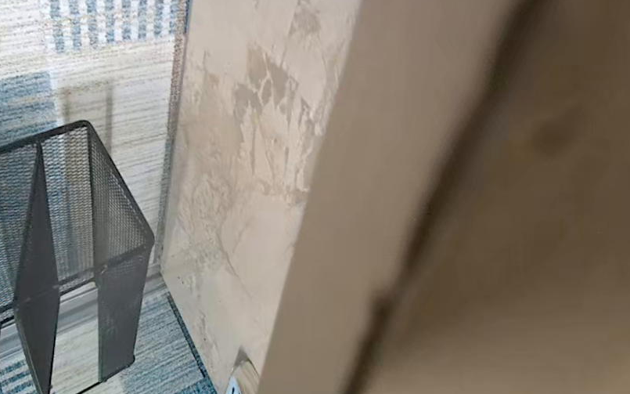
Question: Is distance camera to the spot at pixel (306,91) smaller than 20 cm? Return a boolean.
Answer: false

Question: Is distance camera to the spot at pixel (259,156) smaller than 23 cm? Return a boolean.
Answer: false

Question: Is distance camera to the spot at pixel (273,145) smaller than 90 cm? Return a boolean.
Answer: true

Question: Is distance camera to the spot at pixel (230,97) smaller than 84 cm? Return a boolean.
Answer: true

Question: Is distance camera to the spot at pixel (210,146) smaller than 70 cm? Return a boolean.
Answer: true

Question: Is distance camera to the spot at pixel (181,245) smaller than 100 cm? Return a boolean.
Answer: true

